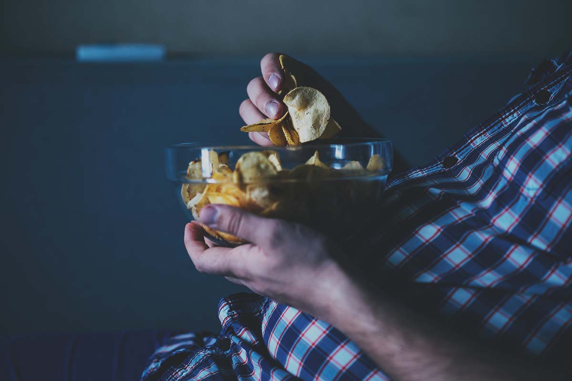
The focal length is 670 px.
Question: Who is nearer to the camera, the glass bowl at [286, 188] or the potato chip at [308, 112]?
Answer: the glass bowl

Question: length the glass bowl at [286, 188] please
I need it in mm.
Answer: about 196 mm

Question: The potato chip at [308, 112]: how wide in mm?
Answer: about 43 mm

